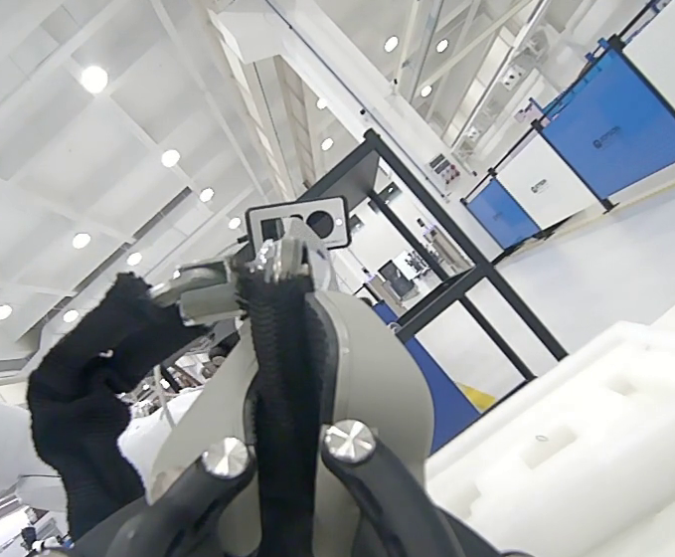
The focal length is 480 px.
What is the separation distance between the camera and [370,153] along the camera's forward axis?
93.8 centimetres

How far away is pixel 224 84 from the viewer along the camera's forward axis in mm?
5893

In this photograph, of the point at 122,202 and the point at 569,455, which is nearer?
the point at 569,455

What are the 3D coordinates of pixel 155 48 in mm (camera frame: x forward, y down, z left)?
(4996, -2379, 1910)

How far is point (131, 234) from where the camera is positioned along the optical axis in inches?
259.35

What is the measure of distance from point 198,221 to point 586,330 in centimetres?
570.4

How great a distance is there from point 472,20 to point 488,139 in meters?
1.744

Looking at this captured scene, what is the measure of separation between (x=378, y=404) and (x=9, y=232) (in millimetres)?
6427

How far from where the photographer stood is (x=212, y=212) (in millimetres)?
6902

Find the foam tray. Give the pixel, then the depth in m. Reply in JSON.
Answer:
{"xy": [619, 421], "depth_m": 0.352}

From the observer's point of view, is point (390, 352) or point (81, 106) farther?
point (81, 106)

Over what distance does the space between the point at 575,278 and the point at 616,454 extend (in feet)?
10.424

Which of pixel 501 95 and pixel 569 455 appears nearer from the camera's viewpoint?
pixel 569 455

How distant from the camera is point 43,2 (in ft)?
13.003

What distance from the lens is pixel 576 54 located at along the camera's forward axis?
19.257 ft

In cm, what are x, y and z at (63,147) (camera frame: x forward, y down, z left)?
(503.1, -141.1, 298.0)

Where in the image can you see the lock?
(277, 256)

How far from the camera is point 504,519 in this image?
1.068ft

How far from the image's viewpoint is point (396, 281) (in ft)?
17.053
